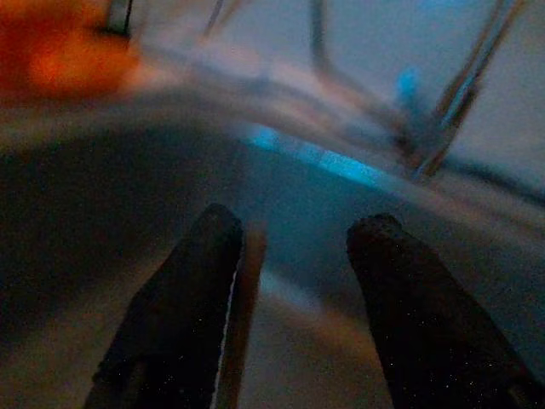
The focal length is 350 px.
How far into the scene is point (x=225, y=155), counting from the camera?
about 12 in
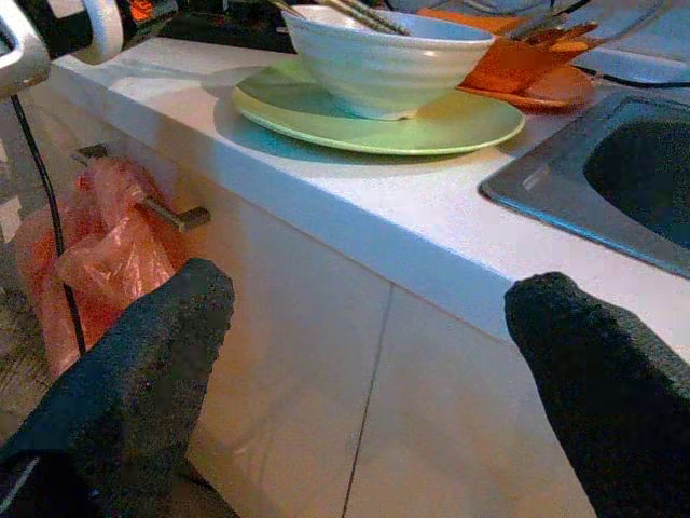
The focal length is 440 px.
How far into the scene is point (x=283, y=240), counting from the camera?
about 12 in
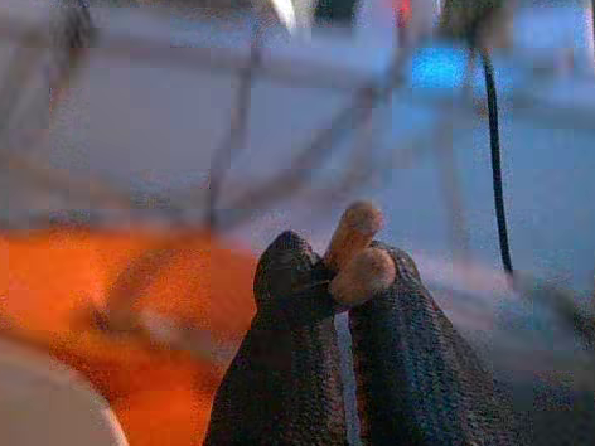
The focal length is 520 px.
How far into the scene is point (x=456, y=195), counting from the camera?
about 18 in
